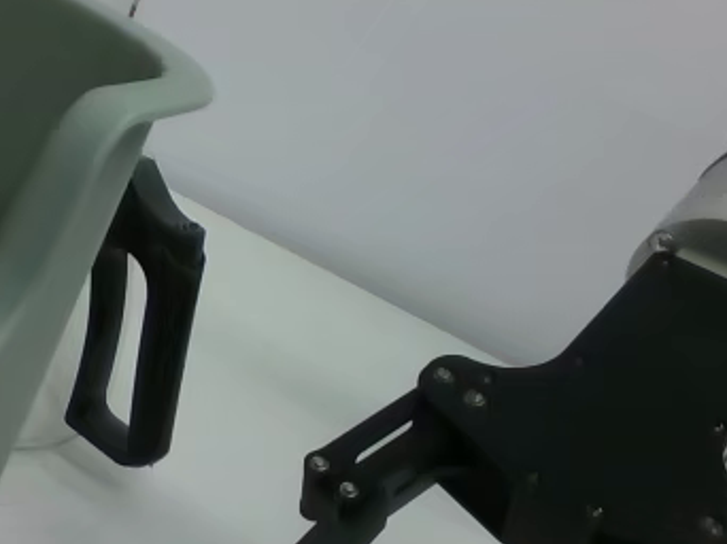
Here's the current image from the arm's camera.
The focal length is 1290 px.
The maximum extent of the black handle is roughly 10.2 centimetres.
